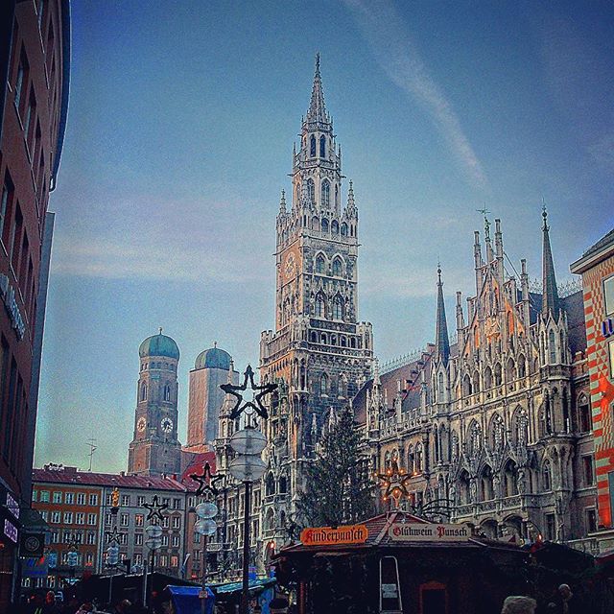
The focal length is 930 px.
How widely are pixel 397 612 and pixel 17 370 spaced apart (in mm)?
14652

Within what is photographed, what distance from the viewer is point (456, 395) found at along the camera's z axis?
70.4 m

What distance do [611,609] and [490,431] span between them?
38.6 m

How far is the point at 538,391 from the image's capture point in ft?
199

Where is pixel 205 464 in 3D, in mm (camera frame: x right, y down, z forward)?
(-4630, 7219, 42469)

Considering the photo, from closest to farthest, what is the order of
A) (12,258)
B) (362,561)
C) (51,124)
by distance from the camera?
(362,561) < (12,258) < (51,124)

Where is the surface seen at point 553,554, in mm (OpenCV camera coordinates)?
(6808, 6862, 25688)

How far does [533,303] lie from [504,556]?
1830 inches

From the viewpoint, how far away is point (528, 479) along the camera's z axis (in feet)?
196

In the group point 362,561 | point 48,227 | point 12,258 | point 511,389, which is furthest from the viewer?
point 511,389

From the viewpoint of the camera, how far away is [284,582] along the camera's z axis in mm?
25078

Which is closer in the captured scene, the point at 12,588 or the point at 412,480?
the point at 12,588

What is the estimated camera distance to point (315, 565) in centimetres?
2258

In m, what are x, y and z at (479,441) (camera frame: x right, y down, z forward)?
(12.29, 9.62, 66.25)

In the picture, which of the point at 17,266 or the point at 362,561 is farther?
the point at 17,266

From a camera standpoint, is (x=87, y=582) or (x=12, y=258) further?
(x=87, y=582)

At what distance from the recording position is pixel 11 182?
77.9 feet

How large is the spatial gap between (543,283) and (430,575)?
42.9 m

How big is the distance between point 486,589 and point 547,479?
39.3 metres

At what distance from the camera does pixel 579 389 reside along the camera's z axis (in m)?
58.7

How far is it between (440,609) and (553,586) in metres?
3.57

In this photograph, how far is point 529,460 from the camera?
2355 inches

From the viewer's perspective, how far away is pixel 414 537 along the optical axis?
69.3 feet
